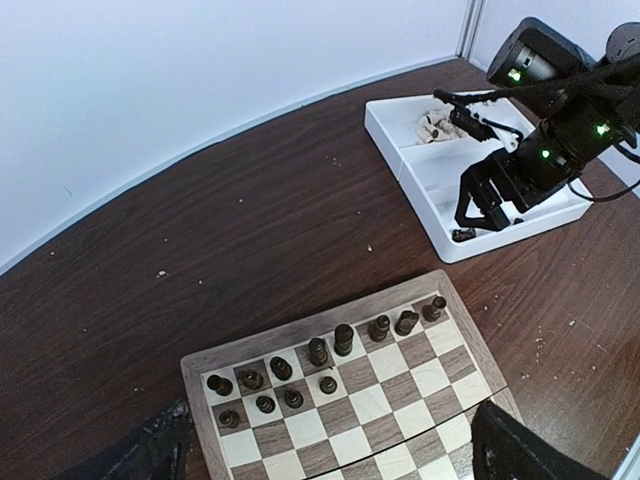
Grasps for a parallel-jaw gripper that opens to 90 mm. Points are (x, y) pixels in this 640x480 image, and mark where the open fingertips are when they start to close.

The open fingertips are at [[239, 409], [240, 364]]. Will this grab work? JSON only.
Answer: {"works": false, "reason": "slips"}

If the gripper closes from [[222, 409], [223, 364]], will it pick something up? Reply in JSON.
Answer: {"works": true}

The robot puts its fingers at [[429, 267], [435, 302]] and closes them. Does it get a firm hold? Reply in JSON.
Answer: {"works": false, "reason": "finger_hits_object"}

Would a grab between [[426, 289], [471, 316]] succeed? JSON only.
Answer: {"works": false, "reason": "slips"}

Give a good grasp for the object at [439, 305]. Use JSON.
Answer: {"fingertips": [[417, 301], [447, 323]]}

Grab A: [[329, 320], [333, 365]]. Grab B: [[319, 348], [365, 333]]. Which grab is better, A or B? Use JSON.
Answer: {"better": "B", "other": "blocked"}

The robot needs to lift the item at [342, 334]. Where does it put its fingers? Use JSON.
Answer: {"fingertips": [[338, 319], [346, 364]]}

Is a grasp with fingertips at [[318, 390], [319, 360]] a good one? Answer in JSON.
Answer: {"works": false, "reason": "misses"}

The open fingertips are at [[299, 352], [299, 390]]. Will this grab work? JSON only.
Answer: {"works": false, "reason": "slips"}

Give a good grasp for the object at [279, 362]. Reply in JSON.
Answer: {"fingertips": [[266, 383], [300, 361]]}

